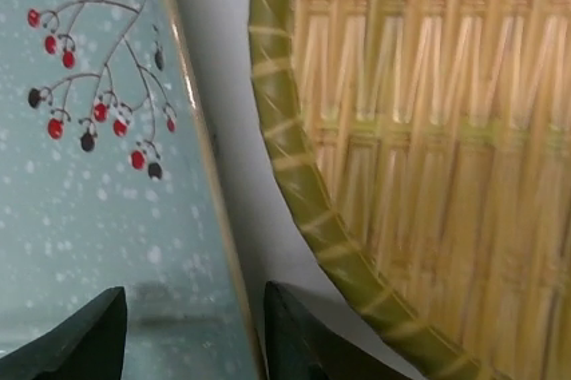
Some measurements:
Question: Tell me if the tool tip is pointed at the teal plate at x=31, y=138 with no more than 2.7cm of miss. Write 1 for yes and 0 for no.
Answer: 0

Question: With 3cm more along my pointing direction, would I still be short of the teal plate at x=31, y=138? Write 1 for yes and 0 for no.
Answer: 1

